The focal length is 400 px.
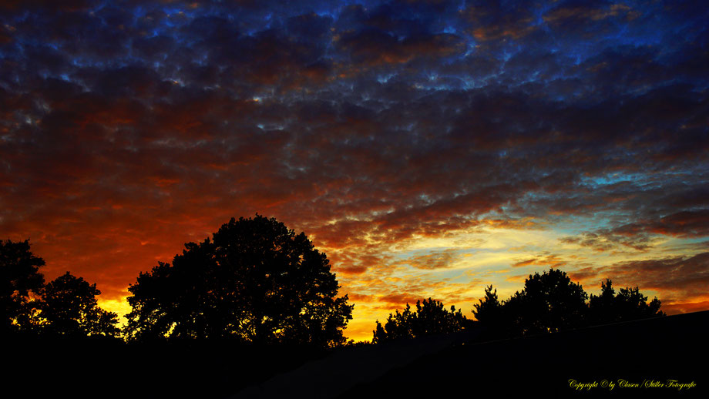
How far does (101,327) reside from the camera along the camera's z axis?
56750 mm

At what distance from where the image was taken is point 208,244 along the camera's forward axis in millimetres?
38062

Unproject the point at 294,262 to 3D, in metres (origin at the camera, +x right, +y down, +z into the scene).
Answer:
(-5.83, 6.05, 38.22)

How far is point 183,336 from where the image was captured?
36750 mm

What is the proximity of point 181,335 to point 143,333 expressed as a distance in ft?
11.7

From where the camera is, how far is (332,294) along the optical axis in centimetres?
3941

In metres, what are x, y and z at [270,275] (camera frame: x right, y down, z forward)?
(-8.01, 7.20, 37.66)

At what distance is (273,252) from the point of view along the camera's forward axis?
3775cm

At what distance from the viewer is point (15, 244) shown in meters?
45.3

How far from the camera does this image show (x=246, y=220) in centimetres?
3869

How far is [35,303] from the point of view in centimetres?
4984

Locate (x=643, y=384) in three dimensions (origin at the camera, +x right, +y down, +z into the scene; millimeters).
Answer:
(3514, 2257, 4832)

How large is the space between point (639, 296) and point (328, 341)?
227ft

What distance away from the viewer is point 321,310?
128 feet

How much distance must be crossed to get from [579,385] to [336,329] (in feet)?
115
